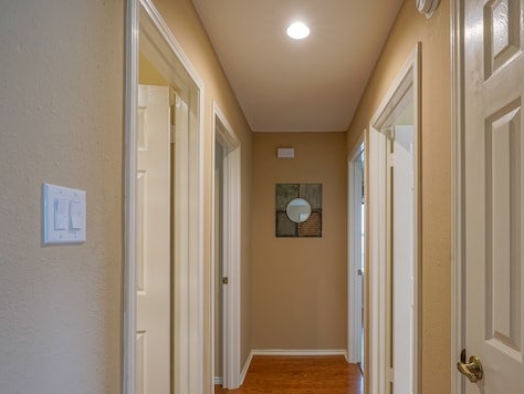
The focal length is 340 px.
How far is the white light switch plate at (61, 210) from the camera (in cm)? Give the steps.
Edge pixels: (64, 186), (64, 244)
Actual span ≈ 12.9 cm
Apparent span = 244 − 186 = 58 px
Distance from the camera = focal length × actual span ÷ apparent span = 340 × 12.9 ÷ 58 = 75.6 cm
